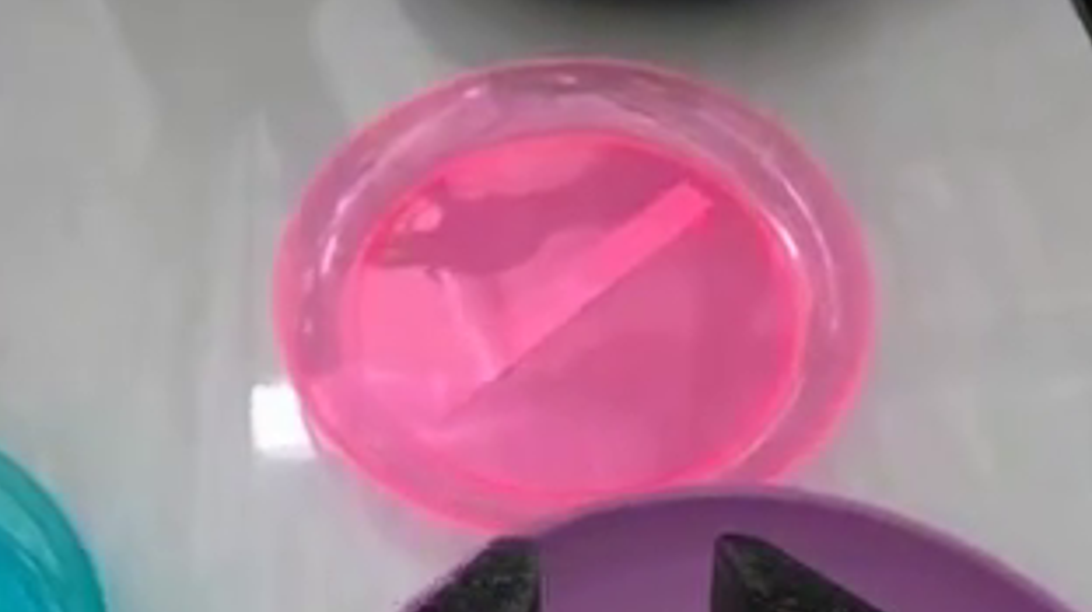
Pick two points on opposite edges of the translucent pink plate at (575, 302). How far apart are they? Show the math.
Real span: about 16.1 cm
Edge pixels: (280, 340), (854, 232)
Apparent span = sqrt((854 - 280)^2 + (340 - 232)^2) = 584 px
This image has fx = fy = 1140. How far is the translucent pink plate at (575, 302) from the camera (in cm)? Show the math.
Depth = focal length * real span / apparent span = 1140 * 16.1 / 584 = 31.4 cm
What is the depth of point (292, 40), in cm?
36.7
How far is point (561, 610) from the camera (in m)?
0.254
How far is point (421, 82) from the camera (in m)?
0.357
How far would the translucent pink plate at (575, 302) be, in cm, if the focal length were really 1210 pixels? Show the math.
Depth = focal length * real span / apparent span = 1210 * 16.1 / 584 = 33.4 cm
